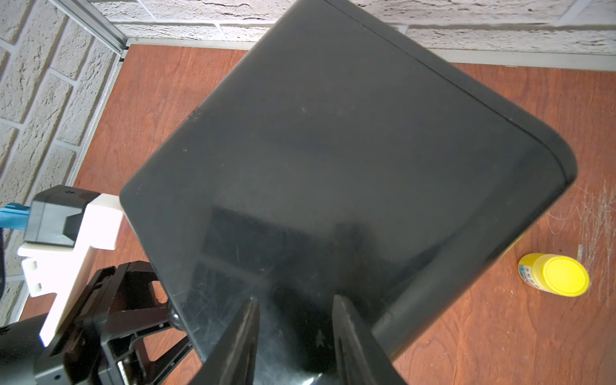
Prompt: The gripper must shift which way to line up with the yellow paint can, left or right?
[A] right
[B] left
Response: A

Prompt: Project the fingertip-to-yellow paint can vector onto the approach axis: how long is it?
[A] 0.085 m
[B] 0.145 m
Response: A

